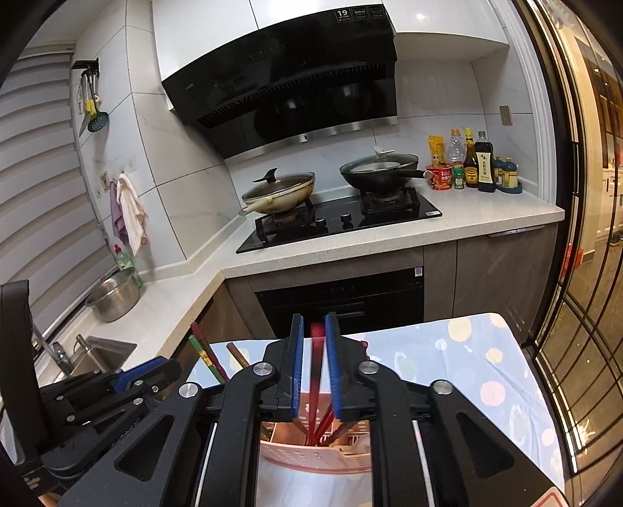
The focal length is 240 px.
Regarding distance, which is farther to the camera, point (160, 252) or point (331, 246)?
point (160, 252)

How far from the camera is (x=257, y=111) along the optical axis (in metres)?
0.901

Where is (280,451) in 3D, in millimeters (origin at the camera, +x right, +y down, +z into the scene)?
(-34, 200, 197)

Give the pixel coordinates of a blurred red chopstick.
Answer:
(316, 362)

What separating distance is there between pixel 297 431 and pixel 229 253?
774 mm

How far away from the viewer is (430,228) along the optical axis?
67.2cm

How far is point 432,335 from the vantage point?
39.9 cm

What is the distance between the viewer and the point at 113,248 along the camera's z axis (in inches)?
32.53

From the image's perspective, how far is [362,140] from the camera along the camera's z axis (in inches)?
42.10

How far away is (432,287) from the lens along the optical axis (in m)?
0.758

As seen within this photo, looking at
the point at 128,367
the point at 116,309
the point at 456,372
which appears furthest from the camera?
the point at 116,309

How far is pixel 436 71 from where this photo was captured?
816 mm

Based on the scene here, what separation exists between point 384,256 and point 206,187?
83.2cm

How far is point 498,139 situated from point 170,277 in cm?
166.3

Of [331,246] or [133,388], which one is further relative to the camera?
[331,246]

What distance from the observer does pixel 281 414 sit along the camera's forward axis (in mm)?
64

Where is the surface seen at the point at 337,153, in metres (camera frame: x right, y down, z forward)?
(0.120, -0.543, 1.116)

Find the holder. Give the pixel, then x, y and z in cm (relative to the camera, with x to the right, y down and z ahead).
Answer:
[311, 456], at (-0.2, 20.7, 19.6)

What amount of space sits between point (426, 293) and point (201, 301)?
0.743m
